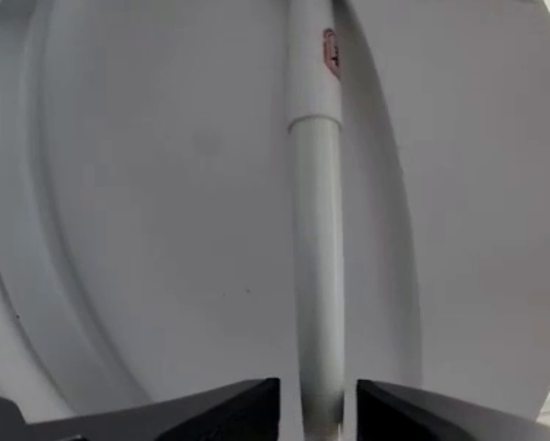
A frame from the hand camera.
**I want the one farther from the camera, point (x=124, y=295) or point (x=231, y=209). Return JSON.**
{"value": "point (x=124, y=295)"}

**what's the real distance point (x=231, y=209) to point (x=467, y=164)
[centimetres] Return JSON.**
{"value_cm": 15.3}

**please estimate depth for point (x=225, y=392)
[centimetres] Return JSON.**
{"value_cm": 7.1}

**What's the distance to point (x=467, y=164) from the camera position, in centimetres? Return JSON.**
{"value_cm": 9.7}

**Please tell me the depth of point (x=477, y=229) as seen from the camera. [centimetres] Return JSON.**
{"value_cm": 9.5}

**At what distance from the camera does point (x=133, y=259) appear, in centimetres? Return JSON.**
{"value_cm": 24.5}

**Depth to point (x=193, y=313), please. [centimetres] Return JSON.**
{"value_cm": 21.1}

